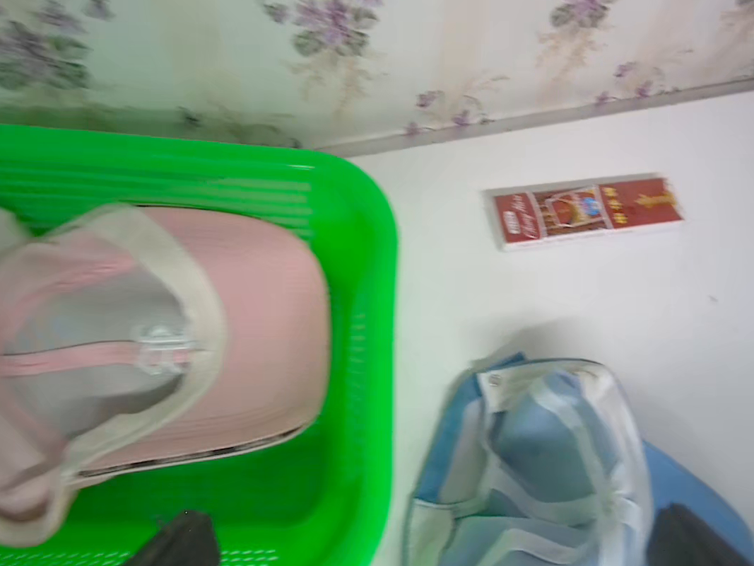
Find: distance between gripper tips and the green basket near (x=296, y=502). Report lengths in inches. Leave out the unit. 10.8
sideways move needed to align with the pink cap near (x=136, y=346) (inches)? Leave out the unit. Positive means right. -8.3
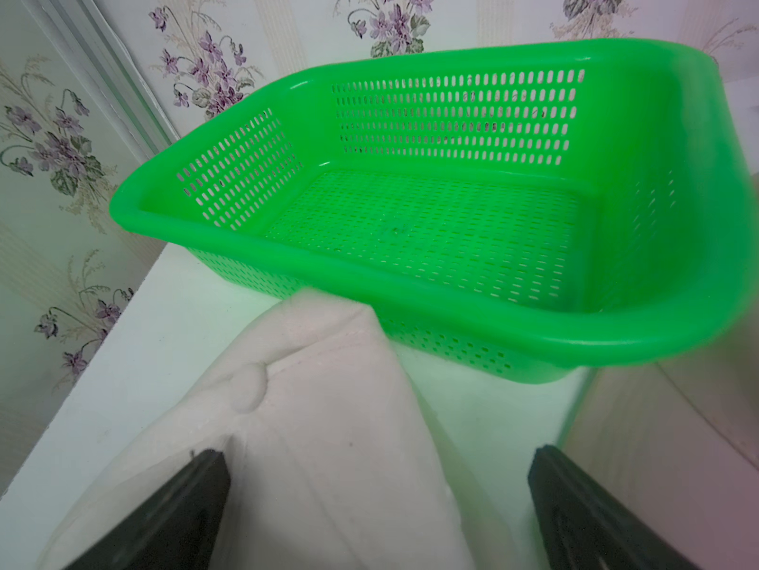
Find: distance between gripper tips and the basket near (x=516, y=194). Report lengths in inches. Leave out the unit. 10.3
